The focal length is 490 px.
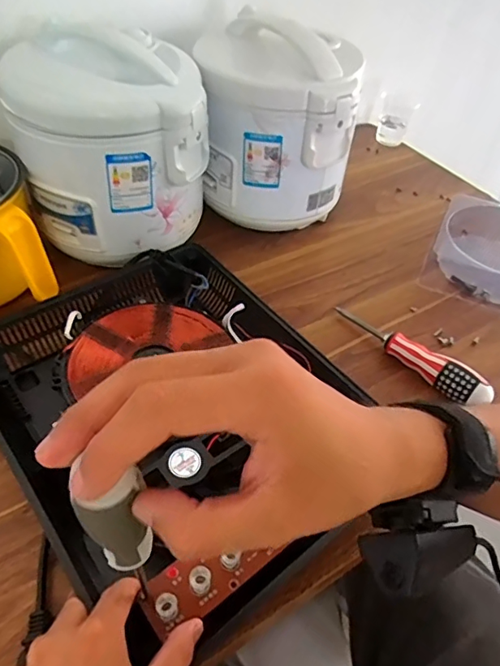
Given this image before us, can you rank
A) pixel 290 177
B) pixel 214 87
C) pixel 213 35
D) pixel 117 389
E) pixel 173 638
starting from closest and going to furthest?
pixel 117 389 → pixel 173 638 → pixel 214 87 → pixel 290 177 → pixel 213 35

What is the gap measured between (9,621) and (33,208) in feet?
1.374

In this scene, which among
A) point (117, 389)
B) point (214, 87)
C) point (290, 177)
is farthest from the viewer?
point (290, 177)

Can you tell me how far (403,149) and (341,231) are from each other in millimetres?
319

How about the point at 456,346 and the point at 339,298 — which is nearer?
the point at 456,346

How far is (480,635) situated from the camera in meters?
0.497

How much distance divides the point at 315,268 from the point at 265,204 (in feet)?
0.345

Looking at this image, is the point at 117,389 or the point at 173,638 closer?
the point at 117,389

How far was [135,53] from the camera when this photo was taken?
0.493 meters

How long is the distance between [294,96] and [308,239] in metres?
0.197

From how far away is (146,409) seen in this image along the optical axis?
16.0cm

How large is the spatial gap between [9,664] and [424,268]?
1.937 feet

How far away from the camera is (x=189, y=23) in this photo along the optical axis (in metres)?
0.687

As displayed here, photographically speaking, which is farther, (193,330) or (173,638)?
(193,330)

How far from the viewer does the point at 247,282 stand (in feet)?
2.013

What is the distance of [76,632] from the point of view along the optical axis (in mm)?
249

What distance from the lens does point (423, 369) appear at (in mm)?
508

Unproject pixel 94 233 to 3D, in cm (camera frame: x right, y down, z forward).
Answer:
(-17.3, -11.1, 55.0)

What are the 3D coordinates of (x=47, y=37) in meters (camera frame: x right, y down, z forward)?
(-0.217, -0.317, 0.530)

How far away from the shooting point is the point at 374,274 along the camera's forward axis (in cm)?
63.4

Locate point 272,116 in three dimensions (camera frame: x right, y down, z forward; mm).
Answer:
(25, -243, 553)

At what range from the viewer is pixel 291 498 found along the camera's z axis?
186 mm

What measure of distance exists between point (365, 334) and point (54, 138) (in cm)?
38.3
